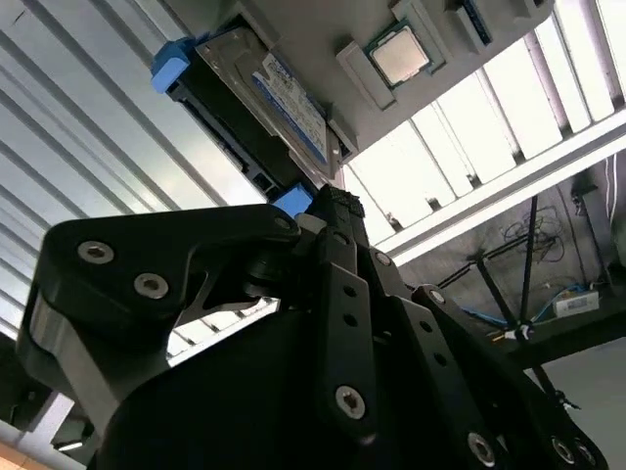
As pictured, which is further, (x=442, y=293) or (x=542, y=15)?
(x=542, y=15)

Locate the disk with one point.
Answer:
(285, 103)

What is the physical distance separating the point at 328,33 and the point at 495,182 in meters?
0.19

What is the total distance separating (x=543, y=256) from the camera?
53.97 inches

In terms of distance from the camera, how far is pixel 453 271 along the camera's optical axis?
1414mm

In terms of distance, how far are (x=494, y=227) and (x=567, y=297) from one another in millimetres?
446

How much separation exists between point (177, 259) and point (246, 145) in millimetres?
98

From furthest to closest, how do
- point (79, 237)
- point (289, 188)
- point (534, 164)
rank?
point (534, 164)
point (289, 188)
point (79, 237)

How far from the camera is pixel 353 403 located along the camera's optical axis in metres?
0.07

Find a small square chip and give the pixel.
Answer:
(398, 55)

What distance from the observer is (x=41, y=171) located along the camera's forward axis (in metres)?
0.35

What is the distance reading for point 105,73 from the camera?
11.92 inches

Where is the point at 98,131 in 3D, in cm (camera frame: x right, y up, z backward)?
(-18.1, 8.6, -32.8)

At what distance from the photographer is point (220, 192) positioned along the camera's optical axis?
0.36m

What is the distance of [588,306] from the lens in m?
1.45

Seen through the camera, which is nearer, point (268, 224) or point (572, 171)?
point (268, 224)

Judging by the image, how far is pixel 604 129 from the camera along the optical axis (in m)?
0.31

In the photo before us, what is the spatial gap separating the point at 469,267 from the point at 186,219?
141.2cm

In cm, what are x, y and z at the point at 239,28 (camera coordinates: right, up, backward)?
(-4.1, 11.7, -22.1)
